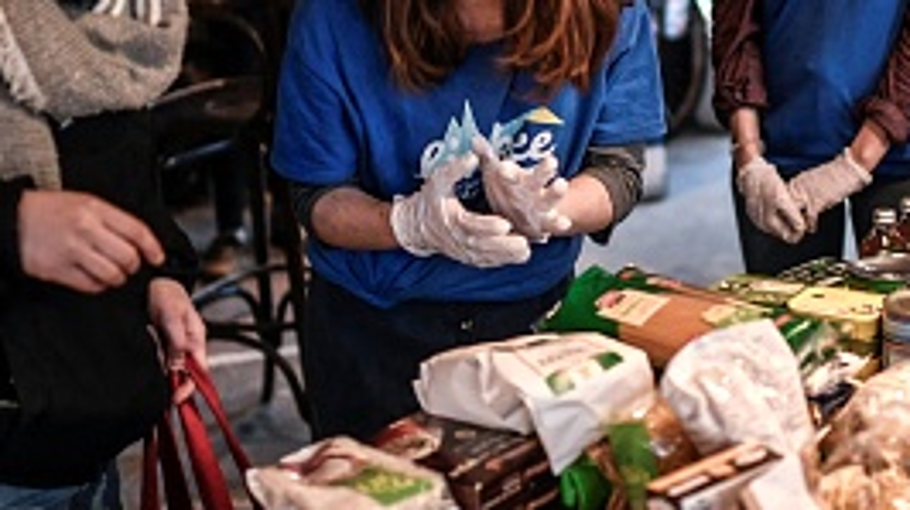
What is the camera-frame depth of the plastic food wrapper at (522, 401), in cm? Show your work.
Edges: (414, 386), (653, 374)
True span across the line of sight ~ 23.9 cm
Span in the image = sqrt((653 - 414)**2 + (386 - 374)**2) = 239 px
Focal length ~ 1930 px
Distance = focal length * true span / span in the image = 1930 * 23.9 / 239 = 193.0 cm
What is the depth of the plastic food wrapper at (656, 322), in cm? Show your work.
Edges: (584, 270), (769, 317)
True span across the line of sight ~ 21.2 cm
Span in the image = sqrt((769 - 584)**2 + (317 - 270)**2) = 191 px
Distance = focal length * true span / span in the image = 1930 * 21.2 / 191 = 214.2 cm
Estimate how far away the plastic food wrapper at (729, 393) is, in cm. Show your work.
Edges: (659, 391), (806, 392)
True span across the line of sight ~ 13.9 cm
Span in the image = sqrt((806 - 659)**2 + (392 - 391)**2) = 147 px
Distance = focal length * true span / span in the image = 1930 * 13.9 / 147 = 182.5 cm
